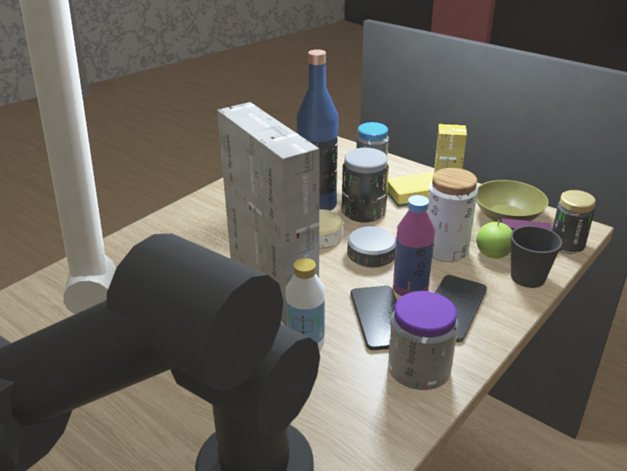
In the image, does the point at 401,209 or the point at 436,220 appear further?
the point at 401,209

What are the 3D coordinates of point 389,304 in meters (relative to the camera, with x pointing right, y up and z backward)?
(0.119, -0.108, -1.028)

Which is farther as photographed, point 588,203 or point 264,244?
point 588,203

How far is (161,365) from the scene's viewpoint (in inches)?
22.03

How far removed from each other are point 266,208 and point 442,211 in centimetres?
31.6

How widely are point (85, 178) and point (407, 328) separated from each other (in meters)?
0.438

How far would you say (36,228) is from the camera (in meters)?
2.658

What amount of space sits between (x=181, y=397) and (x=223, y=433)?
212mm

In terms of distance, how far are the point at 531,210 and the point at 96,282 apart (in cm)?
80.8

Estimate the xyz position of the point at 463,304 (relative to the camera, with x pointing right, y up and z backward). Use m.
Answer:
(0.233, -0.106, -1.029)

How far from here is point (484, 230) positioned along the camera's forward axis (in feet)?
3.692

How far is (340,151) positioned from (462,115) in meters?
0.308

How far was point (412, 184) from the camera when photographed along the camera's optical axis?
1.306 meters

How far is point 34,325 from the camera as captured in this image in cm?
100.5

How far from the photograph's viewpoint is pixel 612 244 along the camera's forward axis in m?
1.454

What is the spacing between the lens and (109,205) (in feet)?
9.208

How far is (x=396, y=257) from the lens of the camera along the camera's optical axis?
1.038m

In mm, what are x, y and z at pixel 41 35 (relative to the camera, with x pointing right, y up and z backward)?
(-288, 211, -700)

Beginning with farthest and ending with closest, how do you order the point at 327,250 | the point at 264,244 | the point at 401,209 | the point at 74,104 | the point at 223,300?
the point at 401,209
the point at 327,250
the point at 264,244
the point at 74,104
the point at 223,300

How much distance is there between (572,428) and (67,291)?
1.405m

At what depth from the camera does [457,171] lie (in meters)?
1.103

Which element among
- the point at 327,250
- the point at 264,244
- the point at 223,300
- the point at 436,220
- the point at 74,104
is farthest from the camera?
the point at 327,250
